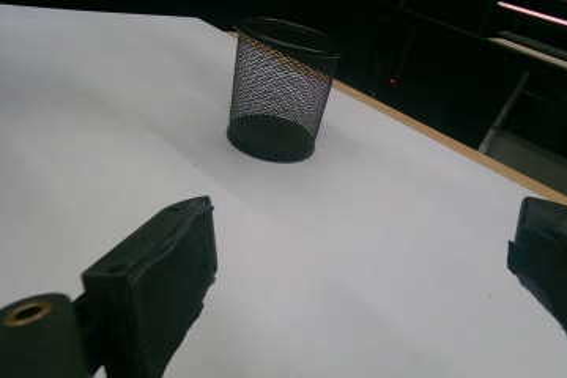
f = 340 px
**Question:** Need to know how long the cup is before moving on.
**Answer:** approximately 12.4 cm

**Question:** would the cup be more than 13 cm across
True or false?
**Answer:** false

